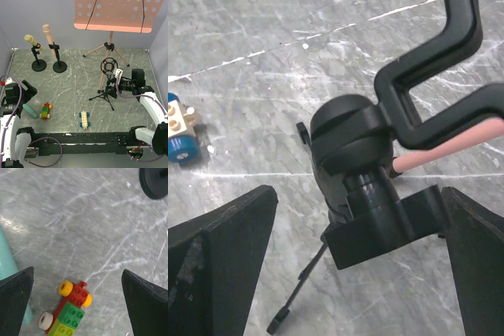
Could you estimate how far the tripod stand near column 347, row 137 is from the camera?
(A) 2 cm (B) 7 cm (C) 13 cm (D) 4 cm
(B)
